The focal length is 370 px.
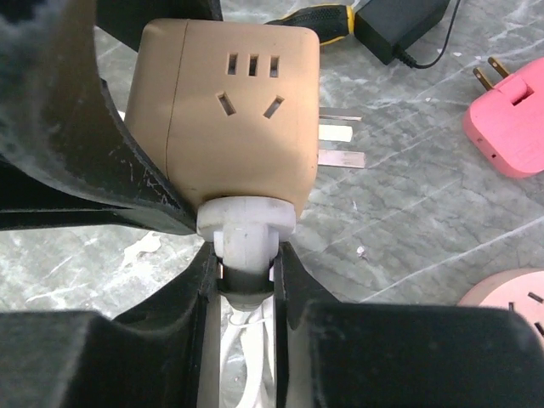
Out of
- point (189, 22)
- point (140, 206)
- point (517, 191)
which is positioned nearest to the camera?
point (140, 206)

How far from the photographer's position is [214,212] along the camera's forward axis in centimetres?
11.2

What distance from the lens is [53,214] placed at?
0.365ft

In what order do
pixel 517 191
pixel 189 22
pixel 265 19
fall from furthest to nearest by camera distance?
1. pixel 265 19
2. pixel 517 191
3. pixel 189 22

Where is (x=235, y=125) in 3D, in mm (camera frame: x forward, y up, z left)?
(106, 23, 10)

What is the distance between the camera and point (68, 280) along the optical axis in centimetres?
27.0

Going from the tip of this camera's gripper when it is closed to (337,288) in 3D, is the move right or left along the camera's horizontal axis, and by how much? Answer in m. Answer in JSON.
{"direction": "right", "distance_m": 0.049}

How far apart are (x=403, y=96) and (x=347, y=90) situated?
0.037 meters

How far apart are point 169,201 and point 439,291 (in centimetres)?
18.6

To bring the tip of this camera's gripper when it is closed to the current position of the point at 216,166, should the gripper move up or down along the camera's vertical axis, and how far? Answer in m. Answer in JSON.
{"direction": "up", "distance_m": 0.029}

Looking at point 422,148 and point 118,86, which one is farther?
point 118,86

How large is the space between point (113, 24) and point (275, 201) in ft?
0.295

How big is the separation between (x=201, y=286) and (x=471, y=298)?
6.89 inches

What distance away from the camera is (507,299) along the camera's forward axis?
7.57 inches

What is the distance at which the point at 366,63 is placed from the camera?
0.255 m

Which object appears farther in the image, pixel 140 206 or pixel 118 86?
pixel 118 86

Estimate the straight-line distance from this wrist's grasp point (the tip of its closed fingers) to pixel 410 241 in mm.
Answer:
126

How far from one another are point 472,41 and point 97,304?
317 millimetres

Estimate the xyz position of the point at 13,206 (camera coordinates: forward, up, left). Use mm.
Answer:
(89, -1, 63)

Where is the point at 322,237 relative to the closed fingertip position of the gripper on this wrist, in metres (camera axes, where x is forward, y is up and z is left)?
(0.093, -0.004, -0.040)

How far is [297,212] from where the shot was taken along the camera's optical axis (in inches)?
4.80

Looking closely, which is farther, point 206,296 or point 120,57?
point 120,57

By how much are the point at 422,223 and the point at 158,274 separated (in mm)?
181

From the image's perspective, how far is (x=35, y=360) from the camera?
0.031 metres

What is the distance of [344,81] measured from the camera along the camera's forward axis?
10.09 inches

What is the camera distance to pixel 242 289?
0.117m

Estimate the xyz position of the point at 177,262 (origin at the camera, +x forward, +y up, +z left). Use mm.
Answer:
(257, -41, 66)
